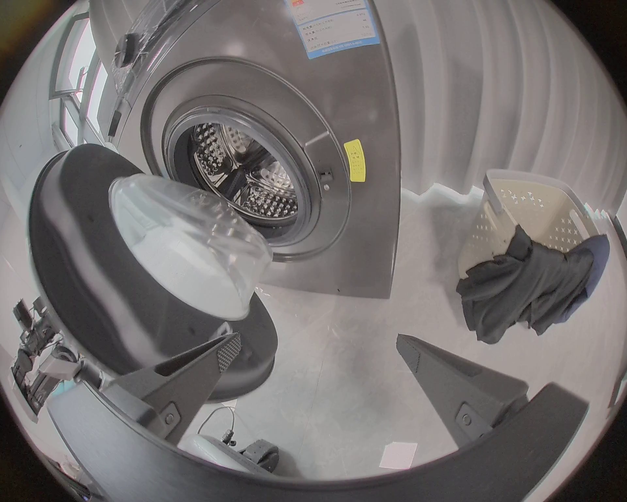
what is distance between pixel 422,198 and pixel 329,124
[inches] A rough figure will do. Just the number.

31

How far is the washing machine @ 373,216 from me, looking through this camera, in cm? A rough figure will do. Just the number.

25

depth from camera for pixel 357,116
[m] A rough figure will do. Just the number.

0.14

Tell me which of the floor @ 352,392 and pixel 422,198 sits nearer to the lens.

floor @ 352,392

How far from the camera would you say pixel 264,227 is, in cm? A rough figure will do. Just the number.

44

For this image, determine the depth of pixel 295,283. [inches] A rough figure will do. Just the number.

23

